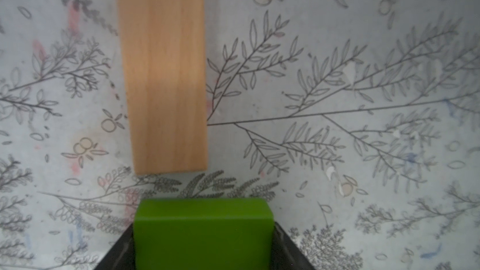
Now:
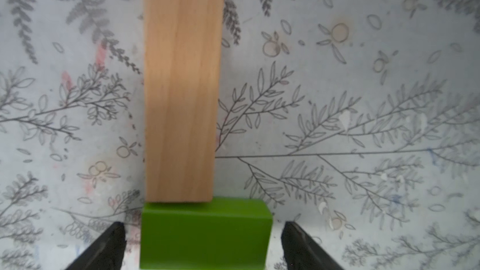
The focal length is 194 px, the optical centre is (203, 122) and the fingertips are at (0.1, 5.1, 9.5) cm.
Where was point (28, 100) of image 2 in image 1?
[0, 74]
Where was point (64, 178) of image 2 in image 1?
[48, 159]
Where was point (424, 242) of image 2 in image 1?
[444, 203]
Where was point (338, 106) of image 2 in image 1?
[341, 57]
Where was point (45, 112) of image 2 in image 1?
[19, 87]
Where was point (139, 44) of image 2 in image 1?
[113, 2]
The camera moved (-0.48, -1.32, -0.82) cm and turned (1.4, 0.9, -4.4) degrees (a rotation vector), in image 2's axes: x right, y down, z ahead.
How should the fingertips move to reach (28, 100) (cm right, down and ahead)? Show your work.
Same point in image 1: (0, 74)
Lens distortion: small
With the camera's turn undone = (0, 74) rotated by (-1.4, -0.9, 4.4) degrees = (-1, 63)
Shift in y = 63 - 100 = -37 px
Pixels from centre = 63 - 122 = -59 px
Depth = (focal length * move down - pixels from centre * move ahead) / shift = (194 * (-1.32) - (-59) * (-0.82)) / (-37) = (-256.08 - 48.38) / (-37) = -304.46 / (-37) = 8.2 cm
Right of the camera = (x - centre x) * depth / focal length = (28 - 203) * 8.2 / 194 = -7.4 cm
Down from the camera = (y - centre y) * depth / focal length = (100 - 122) * 8.2 / 194 = -0.9 cm
From the fingertips = (right, down, depth) - fingertips = (-7.4, -0.9, 8.2) - (0.1, 5.1, 9.5) = (-7.5, -6.0, -1.3) cm
Between the fingers? no
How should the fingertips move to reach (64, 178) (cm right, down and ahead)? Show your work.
Same point in image 1: (48, 159)
Lens distortion: small
With the camera's turn undone = (48, 159) rotated by (-1.4, -0.9, 4.4) degrees = (40, 152)
Shift in y = 152 - 178 = -26 px
Pixels from centre = 152 - 122 = 30 px
Depth = (focal length * move down - pixels from centre * move ahead) / shift = (194 * (-1.32) - 30 * (-0.82)) / (-26) = (-256.08 - (-24.6)) / (-26) = -231.48 / (-26) = 8.9 cm
Right of the camera ≈ -6.4 cm
Down from the camera ≈ 2.4 cm
From the fingertips = (right, down, depth) - fingertips = (-6.4, 2.4, 8.9) - (0.1, 5.1, 9.5) = (-6.5, -2.7, -0.6) cm
Between the fingers? no
